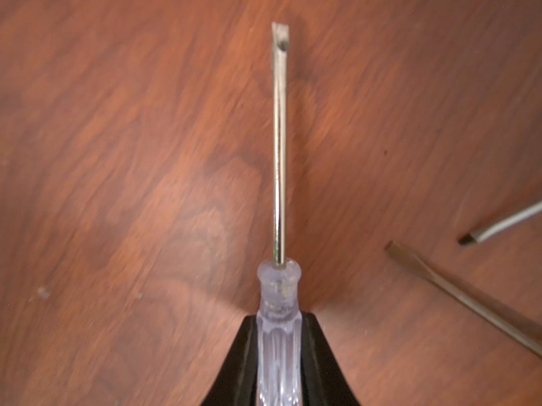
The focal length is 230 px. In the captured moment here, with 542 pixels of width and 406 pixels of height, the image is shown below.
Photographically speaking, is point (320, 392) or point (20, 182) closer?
point (320, 392)

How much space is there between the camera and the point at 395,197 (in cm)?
8.4

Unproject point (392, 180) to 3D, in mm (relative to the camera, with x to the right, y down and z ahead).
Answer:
(45, -8, 82)

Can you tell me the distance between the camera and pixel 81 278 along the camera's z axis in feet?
0.344

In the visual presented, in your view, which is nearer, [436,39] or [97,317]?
[436,39]

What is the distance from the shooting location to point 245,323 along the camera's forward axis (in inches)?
3.31

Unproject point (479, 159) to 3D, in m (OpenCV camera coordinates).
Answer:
(0.075, -0.015, 0.078)

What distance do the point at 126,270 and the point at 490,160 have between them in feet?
0.489

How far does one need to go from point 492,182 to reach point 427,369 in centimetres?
8.5

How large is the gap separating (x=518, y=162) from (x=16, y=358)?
236mm

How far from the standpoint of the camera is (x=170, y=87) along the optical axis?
80 mm

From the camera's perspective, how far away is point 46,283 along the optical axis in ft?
0.350

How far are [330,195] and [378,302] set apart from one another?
0.050 m

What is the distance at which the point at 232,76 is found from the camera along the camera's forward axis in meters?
0.078

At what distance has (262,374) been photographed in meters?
0.067

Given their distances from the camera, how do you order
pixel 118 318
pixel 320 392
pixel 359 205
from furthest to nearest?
pixel 118 318, pixel 359 205, pixel 320 392

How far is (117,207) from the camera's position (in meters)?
0.094
